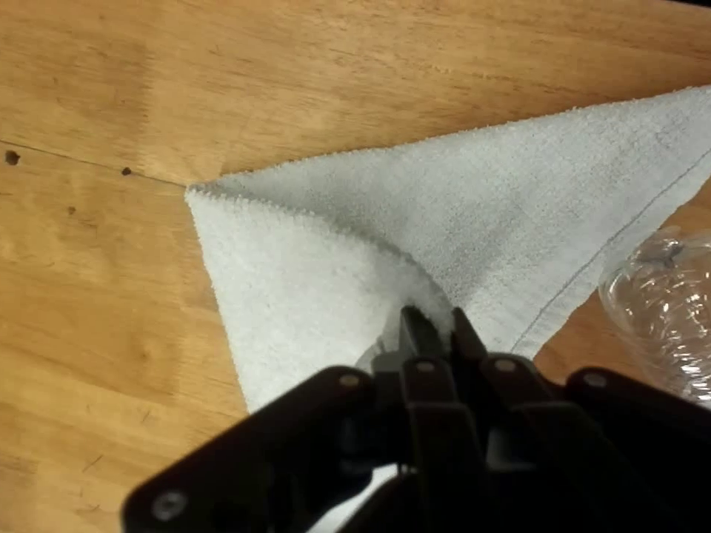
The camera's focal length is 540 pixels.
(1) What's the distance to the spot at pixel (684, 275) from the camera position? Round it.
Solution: about 29 cm
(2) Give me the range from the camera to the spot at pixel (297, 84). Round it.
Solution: about 30 cm
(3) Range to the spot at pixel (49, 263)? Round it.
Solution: about 35 cm
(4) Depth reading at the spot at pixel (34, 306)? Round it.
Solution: about 36 cm
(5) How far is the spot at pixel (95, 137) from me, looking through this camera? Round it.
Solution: about 32 cm
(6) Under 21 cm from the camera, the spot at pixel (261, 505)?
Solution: yep
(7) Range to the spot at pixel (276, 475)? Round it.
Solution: about 10 cm
